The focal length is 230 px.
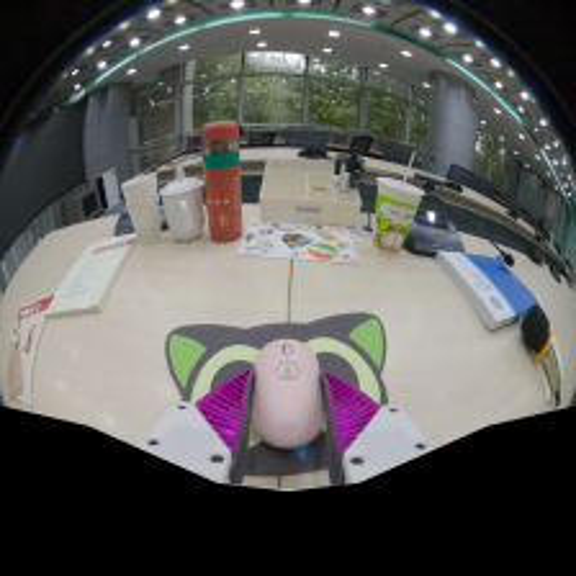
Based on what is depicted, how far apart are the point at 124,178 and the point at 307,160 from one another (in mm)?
5065

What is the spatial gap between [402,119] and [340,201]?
17.994 ft

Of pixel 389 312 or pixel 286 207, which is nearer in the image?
pixel 389 312

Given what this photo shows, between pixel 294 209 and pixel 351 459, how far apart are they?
45.8 centimetres

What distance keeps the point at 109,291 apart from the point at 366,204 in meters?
2.481

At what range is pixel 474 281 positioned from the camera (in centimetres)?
30.8

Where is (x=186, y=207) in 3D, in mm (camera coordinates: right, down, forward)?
(-178, -140, 348)

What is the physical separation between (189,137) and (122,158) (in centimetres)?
157.6

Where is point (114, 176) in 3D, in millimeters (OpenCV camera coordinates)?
(-3187, -2035, 2738)

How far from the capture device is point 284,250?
1.268 ft

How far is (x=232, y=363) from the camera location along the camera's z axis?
0.702ft

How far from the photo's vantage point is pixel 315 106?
11.677ft

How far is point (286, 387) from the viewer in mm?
136

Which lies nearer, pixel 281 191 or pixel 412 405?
pixel 412 405

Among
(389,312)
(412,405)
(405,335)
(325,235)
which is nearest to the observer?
(412,405)

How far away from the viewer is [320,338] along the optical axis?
9.59 inches

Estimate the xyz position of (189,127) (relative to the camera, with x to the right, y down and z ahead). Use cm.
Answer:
(-215.3, -346.5, 356.1)

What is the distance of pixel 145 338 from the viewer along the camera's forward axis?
22.7 centimetres

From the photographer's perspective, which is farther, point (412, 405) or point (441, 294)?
point (441, 294)

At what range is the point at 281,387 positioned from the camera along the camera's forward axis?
136 millimetres

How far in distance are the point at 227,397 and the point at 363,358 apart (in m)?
0.159

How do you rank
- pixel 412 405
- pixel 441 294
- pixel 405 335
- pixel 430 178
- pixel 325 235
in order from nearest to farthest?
pixel 412 405 → pixel 405 335 → pixel 441 294 → pixel 325 235 → pixel 430 178

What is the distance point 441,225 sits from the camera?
1.415ft
